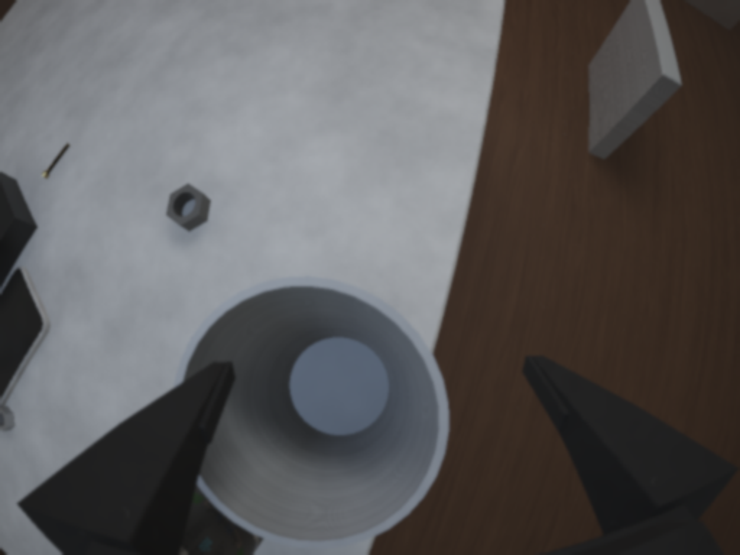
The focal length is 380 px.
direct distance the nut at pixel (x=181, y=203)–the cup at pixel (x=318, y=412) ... 16.2 cm
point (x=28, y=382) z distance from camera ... 21.8 cm
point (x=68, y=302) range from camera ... 22.8 cm
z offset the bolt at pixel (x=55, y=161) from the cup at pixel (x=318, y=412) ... 4.0 cm
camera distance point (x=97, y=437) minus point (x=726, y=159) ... -86.2 cm
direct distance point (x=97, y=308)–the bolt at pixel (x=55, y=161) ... 15.1 cm
